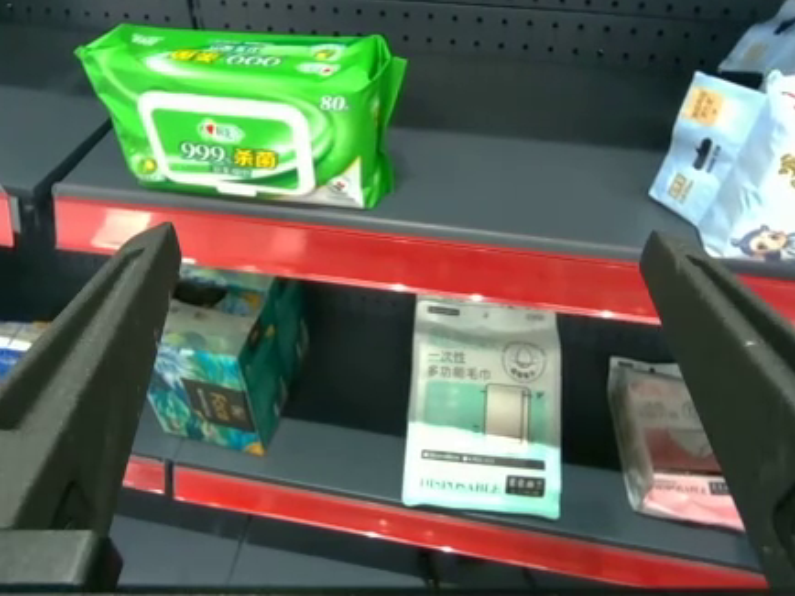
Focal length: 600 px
To pick up the green wipes pack, how wide is it across? Roughly is fine. Write numbers in words.
eleven centimetres

In this picture, how far from the camera is the green wipes pack? Roughly is fine. Write numbers in words.
thirty-seven centimetres

Give me the longest visible dimension of the green wipes pack. Roughly is fine. Write numbers in words.
nineteen centimetres

